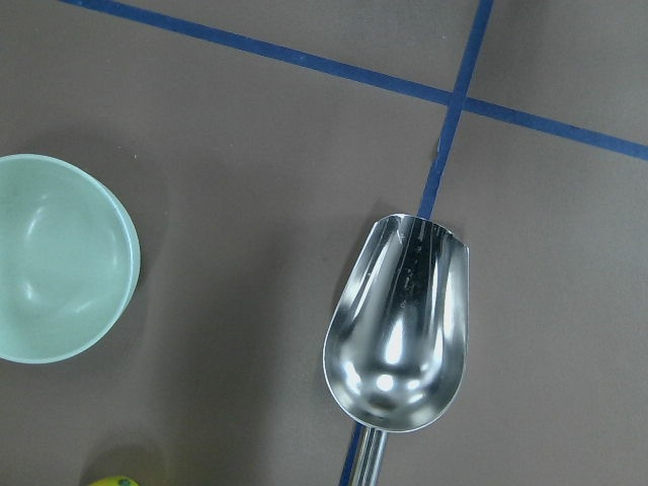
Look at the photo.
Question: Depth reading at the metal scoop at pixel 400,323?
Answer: About 32.7 cm

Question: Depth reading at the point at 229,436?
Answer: About 36.0 cm

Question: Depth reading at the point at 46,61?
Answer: About 34.8 cm

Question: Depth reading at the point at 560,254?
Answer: About 34.9 cm

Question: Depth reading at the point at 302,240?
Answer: About 35.2 cm

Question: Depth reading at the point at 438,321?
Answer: About 32.9 cm

